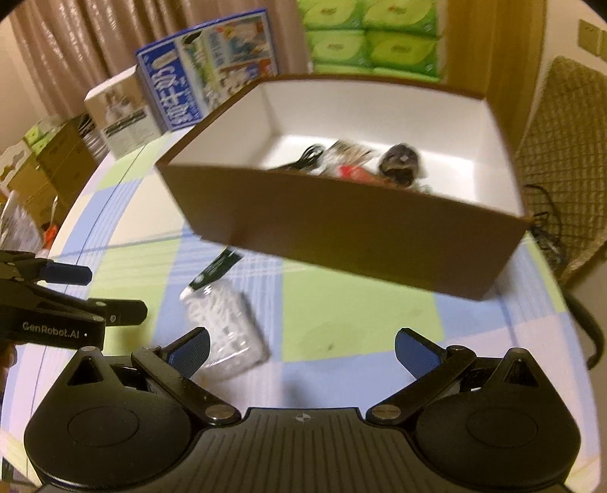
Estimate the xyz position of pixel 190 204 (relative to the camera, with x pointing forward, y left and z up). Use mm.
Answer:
(286, 123, 64)

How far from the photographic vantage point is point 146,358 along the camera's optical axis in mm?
78

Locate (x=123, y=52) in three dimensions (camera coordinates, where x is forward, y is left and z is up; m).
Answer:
(0.958, 0.961, 1.122)

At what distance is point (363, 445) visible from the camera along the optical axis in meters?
0.047

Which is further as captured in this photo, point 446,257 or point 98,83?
point 98,83

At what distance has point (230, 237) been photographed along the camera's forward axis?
31.5 centimetres

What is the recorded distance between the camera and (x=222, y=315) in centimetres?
25.0

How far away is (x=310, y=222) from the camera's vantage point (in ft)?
0.793

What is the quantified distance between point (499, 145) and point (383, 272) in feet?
0.614

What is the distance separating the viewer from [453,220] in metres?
0.178

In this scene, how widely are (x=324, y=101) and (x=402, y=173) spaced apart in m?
0.168

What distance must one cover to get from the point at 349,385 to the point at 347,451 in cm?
18.9

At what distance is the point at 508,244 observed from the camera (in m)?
0.171

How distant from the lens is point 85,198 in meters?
0.479

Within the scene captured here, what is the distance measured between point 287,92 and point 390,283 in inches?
12.85

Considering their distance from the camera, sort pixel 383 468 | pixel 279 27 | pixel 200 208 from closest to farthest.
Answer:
pixel 383 468 < pixel 200 208 < pixel 279 27

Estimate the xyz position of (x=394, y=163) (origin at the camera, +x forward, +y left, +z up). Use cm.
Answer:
(32.5, -11.3, 12.3)

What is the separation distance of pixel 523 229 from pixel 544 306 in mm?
143

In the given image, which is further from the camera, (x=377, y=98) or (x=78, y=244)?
(x=78, y=244)

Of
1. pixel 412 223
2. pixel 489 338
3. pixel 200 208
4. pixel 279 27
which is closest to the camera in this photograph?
pixel 412 223

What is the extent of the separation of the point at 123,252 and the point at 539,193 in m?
0.994

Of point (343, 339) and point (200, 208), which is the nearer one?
point (343, 339)

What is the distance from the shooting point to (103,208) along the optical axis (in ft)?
1.450
